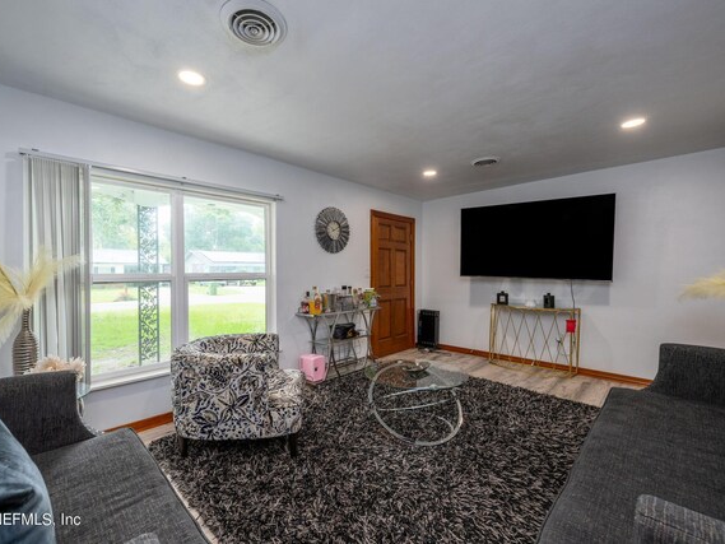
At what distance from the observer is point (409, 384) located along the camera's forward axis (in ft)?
8.38

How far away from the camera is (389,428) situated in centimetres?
253

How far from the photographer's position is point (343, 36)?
1628 millimetres

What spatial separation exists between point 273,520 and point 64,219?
233 centimetres

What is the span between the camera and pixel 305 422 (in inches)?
106

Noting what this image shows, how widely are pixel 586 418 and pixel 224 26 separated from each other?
3.70 m

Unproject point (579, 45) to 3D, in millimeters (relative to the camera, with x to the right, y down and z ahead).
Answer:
(1111, -1170, 1752)

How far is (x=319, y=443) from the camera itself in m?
2.34

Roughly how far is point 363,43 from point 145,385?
290 centimetres

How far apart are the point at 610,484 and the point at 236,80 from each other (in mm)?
2705

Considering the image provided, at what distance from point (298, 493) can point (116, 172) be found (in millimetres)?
2597

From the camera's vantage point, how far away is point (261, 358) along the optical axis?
1968 millimetres

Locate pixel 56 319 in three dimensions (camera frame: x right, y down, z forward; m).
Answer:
(-2.07, 0.32, 2.12)

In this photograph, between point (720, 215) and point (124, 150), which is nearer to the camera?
point (124, 150)

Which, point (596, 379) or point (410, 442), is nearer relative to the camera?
point (410, 442)

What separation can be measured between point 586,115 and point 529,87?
73cm

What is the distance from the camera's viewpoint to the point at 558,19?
1572 mm

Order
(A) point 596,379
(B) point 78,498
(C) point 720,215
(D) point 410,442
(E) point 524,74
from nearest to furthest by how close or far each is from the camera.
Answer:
1. (B) point 78,498
2. (E) point 524,74
3. (D) point 410,442
4. (C) point 720,215
5. (A) point 596,379

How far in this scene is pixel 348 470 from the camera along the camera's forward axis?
2.04 meters

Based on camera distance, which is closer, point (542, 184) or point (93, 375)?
point (93, 375)

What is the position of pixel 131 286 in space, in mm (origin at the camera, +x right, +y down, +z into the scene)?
(-1909, 116, 2620)

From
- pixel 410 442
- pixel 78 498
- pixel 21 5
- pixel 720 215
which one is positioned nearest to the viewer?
pixel 78 498

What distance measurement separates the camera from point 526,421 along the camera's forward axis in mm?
2758
